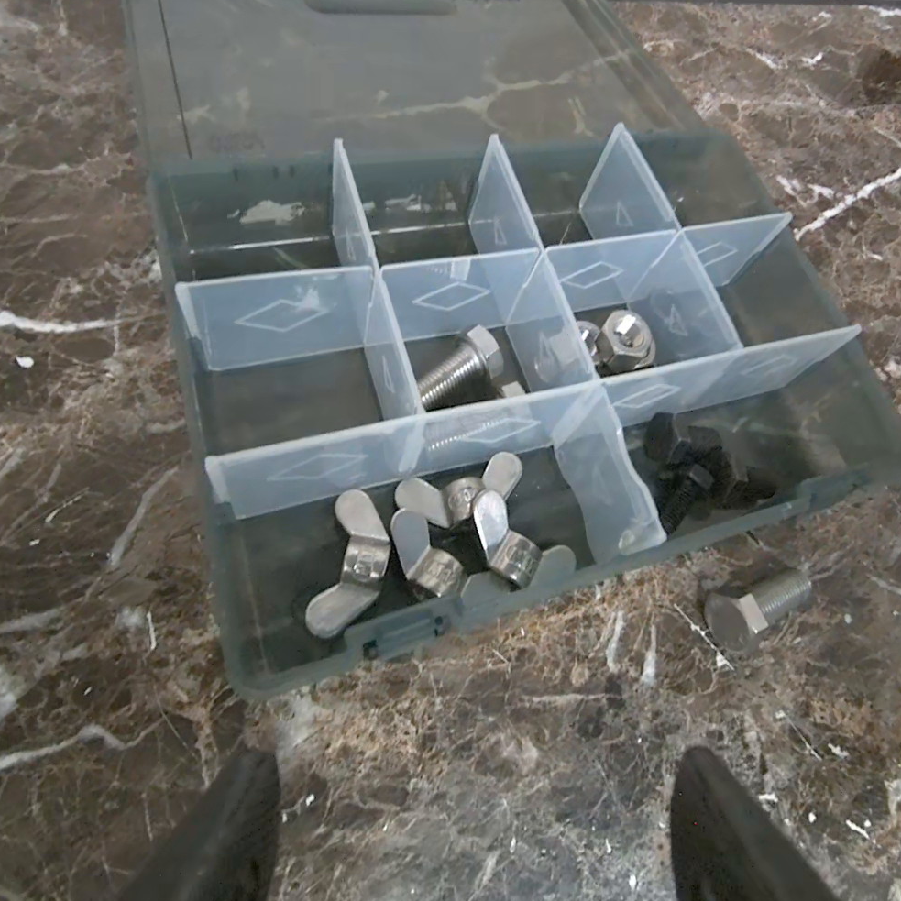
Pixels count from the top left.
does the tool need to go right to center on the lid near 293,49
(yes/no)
No
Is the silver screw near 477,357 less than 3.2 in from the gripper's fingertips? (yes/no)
No
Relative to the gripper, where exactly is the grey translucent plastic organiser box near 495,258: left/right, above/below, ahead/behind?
Right 0.4 in, up 1.3 in, forward 7.8 in
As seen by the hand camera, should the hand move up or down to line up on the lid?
Up
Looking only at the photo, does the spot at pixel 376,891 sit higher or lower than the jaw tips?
Lower
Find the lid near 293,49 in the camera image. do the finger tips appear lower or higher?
Lower
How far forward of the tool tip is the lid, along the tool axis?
13.9 in
